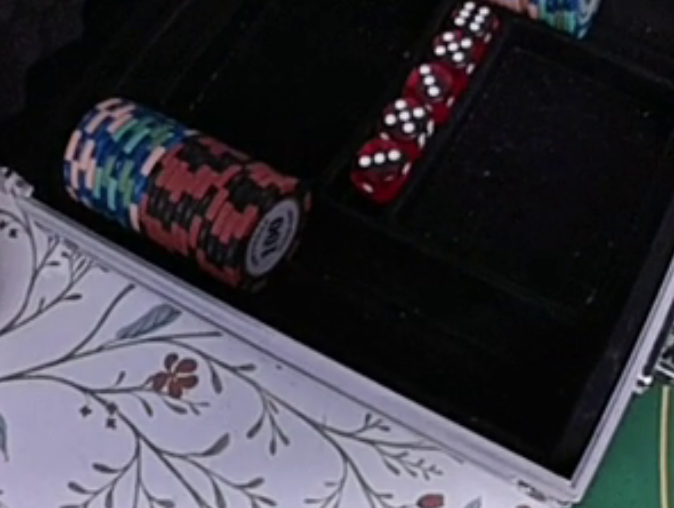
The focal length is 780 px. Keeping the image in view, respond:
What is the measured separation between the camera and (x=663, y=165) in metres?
0.239

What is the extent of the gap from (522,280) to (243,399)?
0.326 ft

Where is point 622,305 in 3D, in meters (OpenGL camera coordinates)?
(0.084, -0.014, -0.218)

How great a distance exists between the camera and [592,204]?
25.7 centimetres

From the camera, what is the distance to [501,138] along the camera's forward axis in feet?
0.884

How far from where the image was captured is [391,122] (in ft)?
0.849

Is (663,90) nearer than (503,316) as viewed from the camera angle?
No

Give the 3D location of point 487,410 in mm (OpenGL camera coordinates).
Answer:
(44, -46, -223)

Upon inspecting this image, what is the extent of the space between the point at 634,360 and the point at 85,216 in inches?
7.15

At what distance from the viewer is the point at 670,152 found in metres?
0.241

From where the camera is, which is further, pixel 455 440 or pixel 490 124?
pixel 490 124

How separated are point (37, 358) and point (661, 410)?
0.713ft

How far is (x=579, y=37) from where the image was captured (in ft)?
0.896

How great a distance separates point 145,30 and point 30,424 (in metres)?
0.144

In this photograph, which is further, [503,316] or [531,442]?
[503,316]

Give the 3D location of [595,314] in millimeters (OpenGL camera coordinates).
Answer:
(76, -17, -221)

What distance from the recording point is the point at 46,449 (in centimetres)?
25.2

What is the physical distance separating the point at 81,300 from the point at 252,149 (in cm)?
8.2

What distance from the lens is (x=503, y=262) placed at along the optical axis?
25.1 centimetres

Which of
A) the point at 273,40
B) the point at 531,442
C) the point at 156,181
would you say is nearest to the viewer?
the point at 531,442

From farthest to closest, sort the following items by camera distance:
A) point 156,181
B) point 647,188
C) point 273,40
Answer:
point 273,40 → point 647,188 → point 156,181

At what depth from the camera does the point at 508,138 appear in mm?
269

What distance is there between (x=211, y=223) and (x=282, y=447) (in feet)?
0.250
